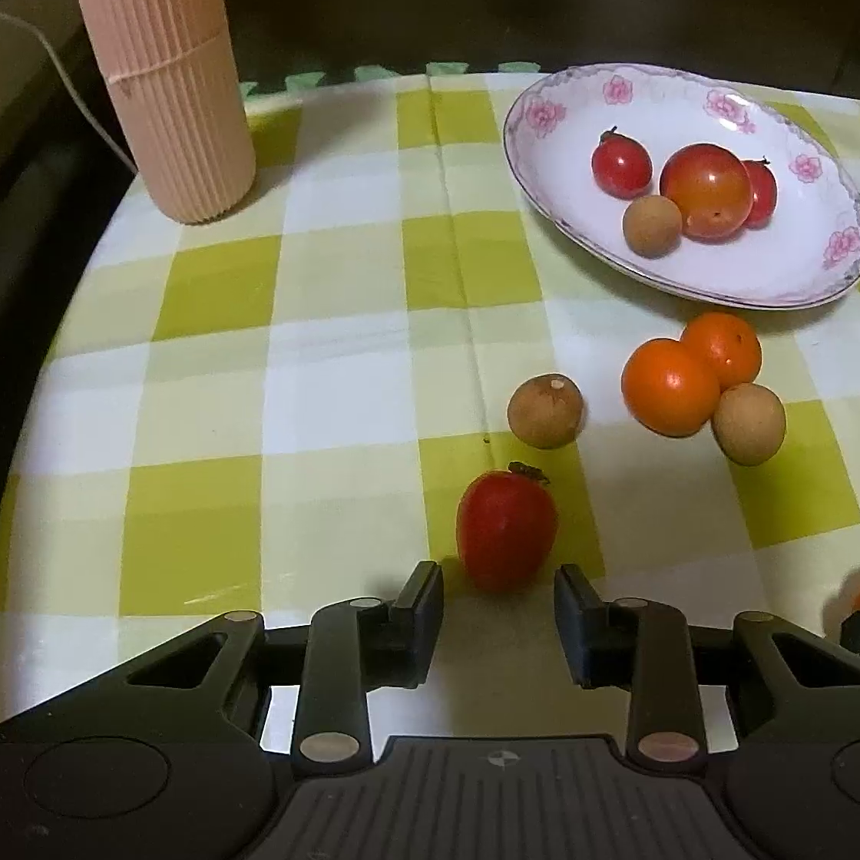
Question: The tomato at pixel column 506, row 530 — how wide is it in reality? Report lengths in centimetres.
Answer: about 2.8 centimetres

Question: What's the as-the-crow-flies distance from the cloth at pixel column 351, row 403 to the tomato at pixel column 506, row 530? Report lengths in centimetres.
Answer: about 8.3 centimetres

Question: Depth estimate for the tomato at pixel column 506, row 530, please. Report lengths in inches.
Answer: about 5.9 inches

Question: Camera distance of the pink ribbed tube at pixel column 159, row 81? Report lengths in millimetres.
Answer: about 159 millimetres

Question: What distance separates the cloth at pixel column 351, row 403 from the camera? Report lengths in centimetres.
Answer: about 19.9 centimetres

